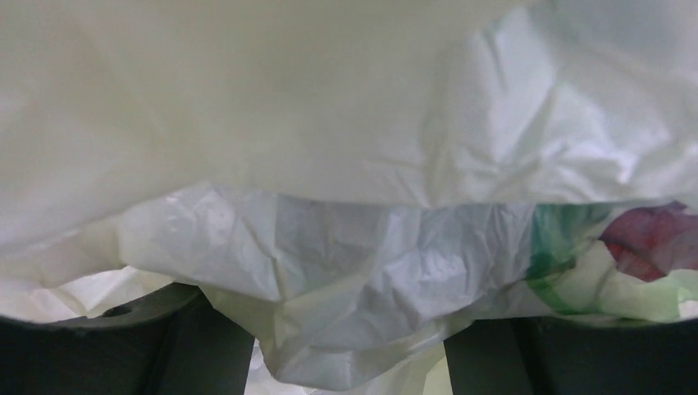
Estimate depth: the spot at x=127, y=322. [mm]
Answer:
64 mm
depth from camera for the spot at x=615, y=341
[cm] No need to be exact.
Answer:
5 cm
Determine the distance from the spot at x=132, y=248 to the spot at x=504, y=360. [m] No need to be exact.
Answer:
0.09 m
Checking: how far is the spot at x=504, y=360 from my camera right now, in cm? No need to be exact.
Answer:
9 cm
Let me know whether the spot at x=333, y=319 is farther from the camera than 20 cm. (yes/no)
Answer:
no
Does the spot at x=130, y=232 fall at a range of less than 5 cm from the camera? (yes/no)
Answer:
no
